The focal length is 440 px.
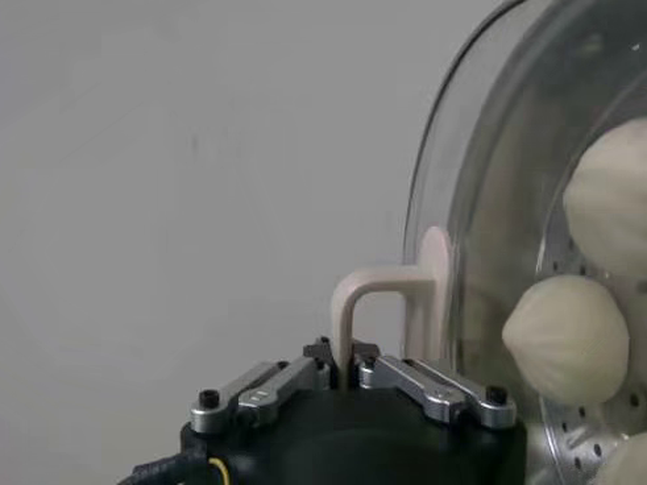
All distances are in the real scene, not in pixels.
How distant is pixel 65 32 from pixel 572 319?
563 mm

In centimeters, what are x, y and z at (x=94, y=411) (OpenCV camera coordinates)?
(-27.5, 20.3, 50.7)

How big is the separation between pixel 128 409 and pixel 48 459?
0.401ft

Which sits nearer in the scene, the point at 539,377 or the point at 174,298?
the point at 539,377

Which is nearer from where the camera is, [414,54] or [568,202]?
[568,202]

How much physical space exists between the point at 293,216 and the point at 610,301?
320mm

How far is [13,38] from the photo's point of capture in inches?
18.84

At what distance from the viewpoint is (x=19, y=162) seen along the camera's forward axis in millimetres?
488

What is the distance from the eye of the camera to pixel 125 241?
0.49 metres

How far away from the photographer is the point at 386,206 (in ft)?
1.62

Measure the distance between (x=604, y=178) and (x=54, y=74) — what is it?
1.771 ft

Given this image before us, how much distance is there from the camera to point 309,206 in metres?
0.49

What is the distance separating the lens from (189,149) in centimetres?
48.8

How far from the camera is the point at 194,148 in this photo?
48.8 centimetres

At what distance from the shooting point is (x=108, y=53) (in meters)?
0.48

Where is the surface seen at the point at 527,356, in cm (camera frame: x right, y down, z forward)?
(12.2, 6.8, 26.2)
